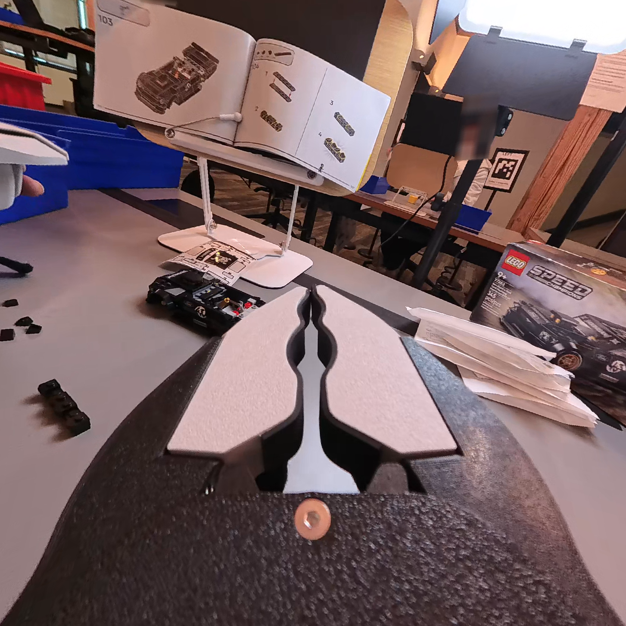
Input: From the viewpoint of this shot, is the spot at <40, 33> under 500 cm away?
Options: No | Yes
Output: Yes
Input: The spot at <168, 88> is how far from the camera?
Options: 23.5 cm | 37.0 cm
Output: 37.0 cm
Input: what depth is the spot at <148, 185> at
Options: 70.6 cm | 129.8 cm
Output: 70.6 cm
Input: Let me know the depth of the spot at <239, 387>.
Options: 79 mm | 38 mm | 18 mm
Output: 79 mm
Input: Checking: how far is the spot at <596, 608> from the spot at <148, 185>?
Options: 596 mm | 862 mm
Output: 862 mm
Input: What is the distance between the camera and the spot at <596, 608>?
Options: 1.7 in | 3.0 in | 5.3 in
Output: 1.7 in
